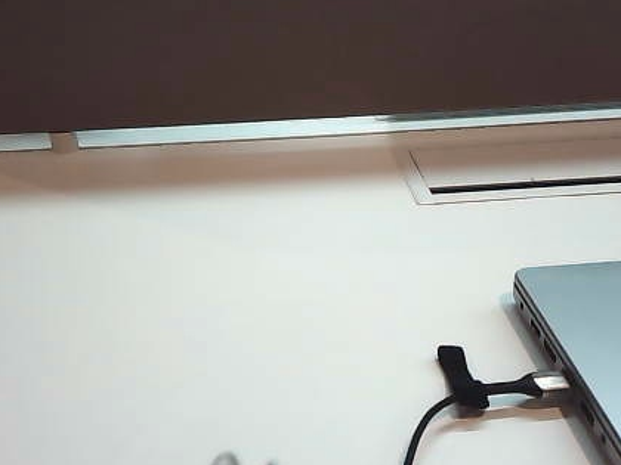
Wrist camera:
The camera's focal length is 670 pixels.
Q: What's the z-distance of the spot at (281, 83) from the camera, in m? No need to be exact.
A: 0.60
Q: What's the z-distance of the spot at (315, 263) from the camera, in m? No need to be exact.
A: 0.44
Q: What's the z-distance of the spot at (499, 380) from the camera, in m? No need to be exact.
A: 0.34
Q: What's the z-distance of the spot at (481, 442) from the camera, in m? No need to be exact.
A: 0.31
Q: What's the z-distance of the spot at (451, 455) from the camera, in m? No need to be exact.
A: 0.30
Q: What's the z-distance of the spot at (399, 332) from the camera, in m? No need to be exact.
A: 0.38
